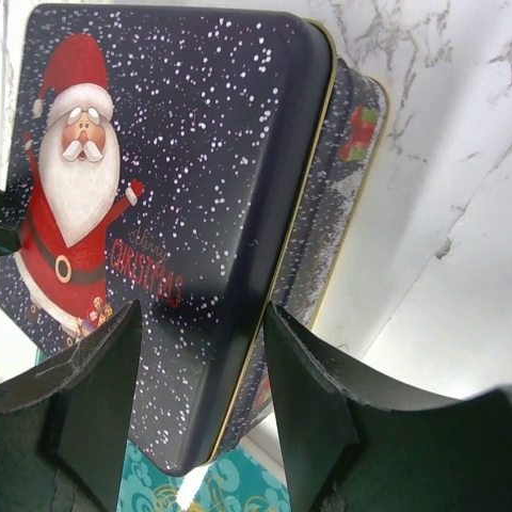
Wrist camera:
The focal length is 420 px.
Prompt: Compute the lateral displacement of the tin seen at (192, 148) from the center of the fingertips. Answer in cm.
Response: Left 0.2 cm

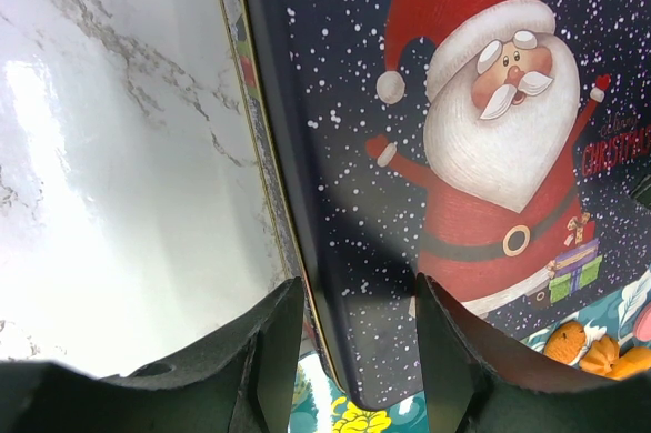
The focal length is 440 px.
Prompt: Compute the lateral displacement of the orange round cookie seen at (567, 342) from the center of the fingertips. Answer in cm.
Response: Right 15.9 cm

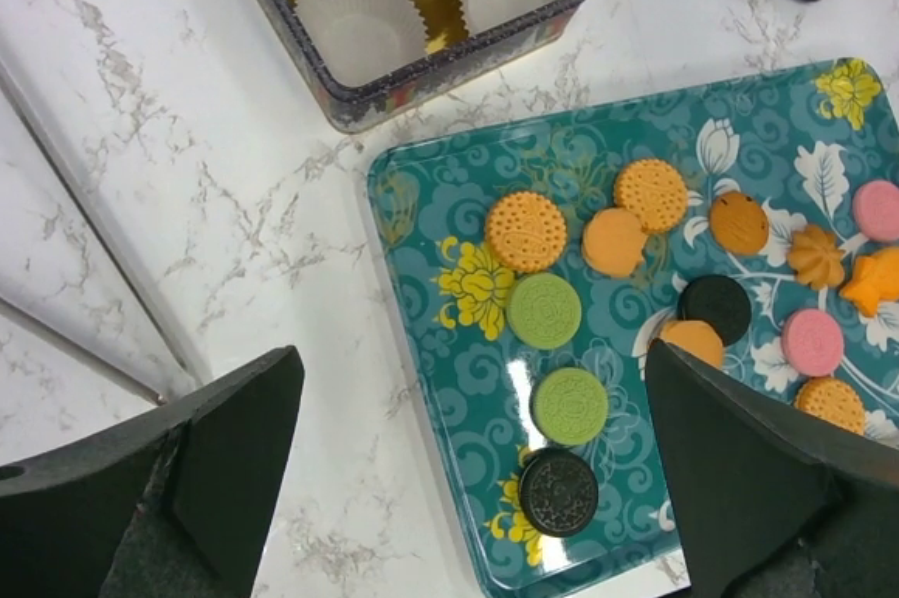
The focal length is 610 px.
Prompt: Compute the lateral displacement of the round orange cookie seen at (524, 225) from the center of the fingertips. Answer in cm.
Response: Right 3.0 cm

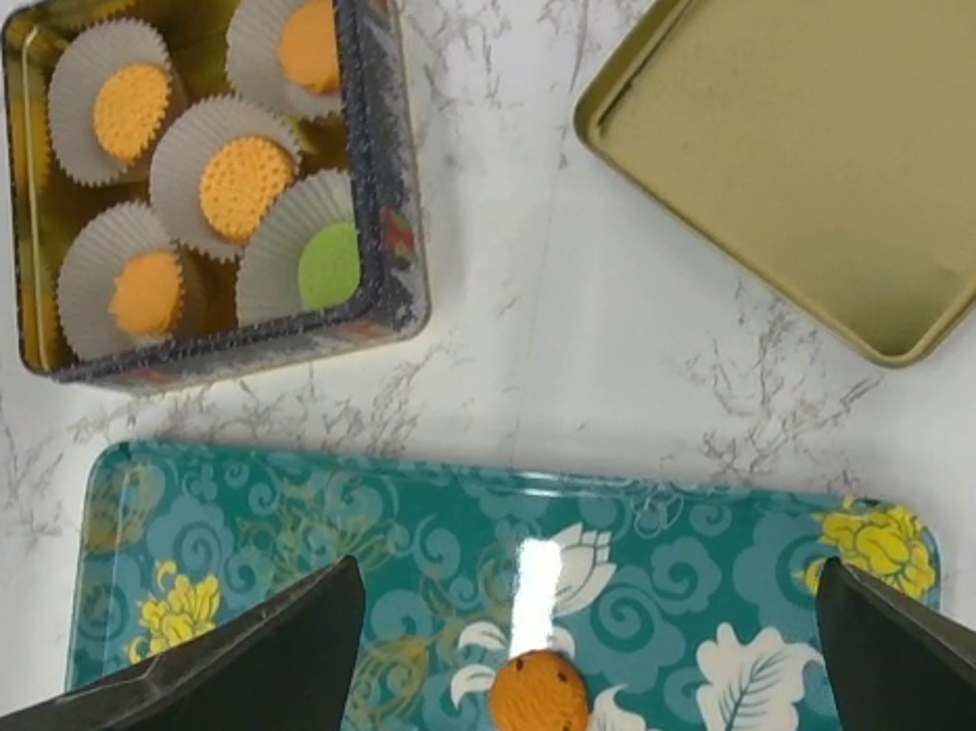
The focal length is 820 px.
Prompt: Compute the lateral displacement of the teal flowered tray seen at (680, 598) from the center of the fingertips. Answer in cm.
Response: Right 3.5 cm

